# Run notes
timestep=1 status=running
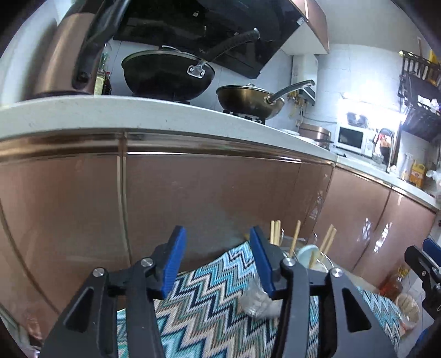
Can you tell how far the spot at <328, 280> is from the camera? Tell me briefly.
It's roughly 6.5 centimeters from the lens.
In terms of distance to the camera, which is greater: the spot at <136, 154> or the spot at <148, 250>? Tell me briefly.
It's the spot at <148, 250>.
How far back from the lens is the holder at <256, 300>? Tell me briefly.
About 23.7 centimeters from the camera.
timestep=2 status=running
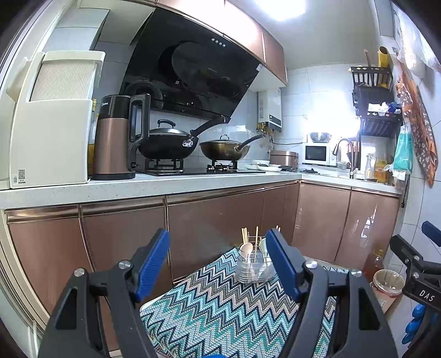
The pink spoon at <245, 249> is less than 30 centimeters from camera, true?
No.
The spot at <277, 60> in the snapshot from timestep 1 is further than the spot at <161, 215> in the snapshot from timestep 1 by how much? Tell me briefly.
77.8 centimeters behind.
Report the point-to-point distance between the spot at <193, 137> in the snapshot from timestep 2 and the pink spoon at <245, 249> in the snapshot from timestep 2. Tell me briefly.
Approximately 50.4 centimeters.
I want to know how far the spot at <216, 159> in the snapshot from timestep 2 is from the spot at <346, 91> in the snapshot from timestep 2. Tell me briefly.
Straight line: 171.2 centimeters.
